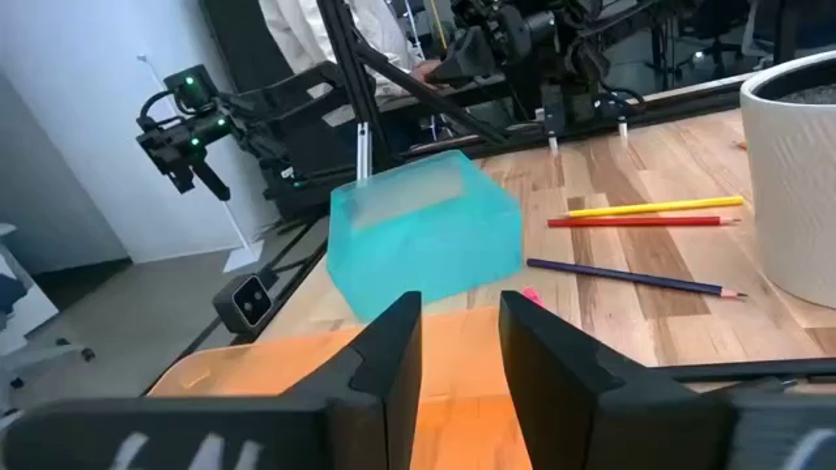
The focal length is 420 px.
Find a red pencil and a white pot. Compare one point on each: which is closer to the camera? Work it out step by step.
Red pencil: pixel (591, 221), depth ≈ 45.1 cm
White pot: pixel (790, 129), depth ≈ 23.4 cm
Depths: 23.4 < 45.1
Answer: white pot
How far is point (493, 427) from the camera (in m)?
0.27
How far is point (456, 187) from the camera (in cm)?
61.4
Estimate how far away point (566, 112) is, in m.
0.70
